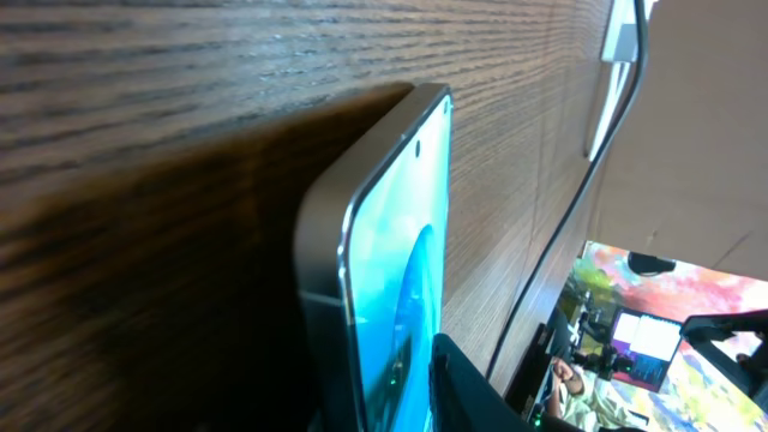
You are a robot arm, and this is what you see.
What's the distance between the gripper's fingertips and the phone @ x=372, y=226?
about 5.2 cm
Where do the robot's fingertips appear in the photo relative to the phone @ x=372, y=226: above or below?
below
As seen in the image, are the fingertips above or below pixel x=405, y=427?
above
